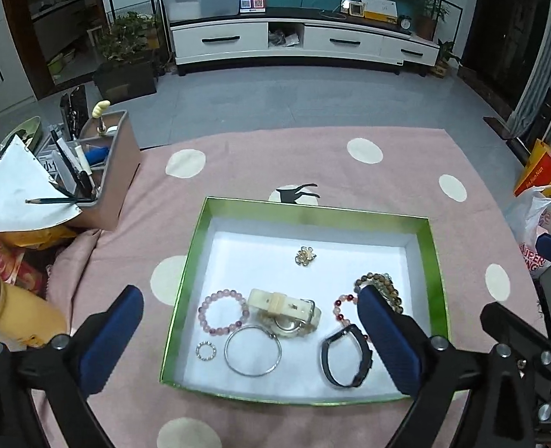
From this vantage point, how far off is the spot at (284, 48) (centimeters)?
I'd estimate 146.3 centimeters.

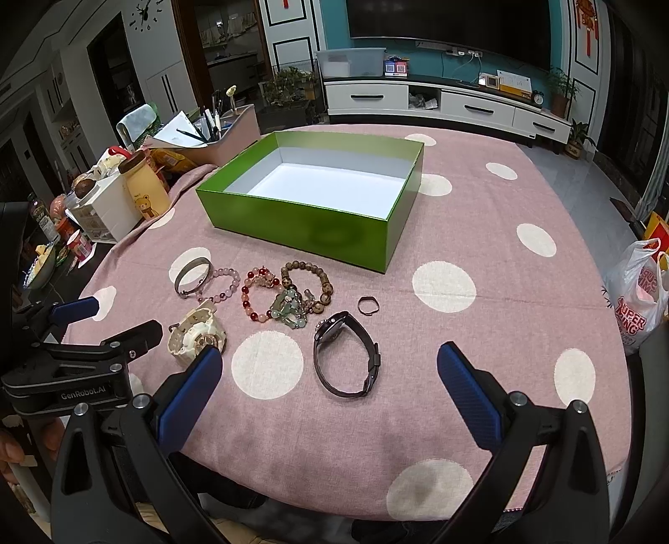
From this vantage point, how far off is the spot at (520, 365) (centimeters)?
I'd estimate 18.7 centimeters.

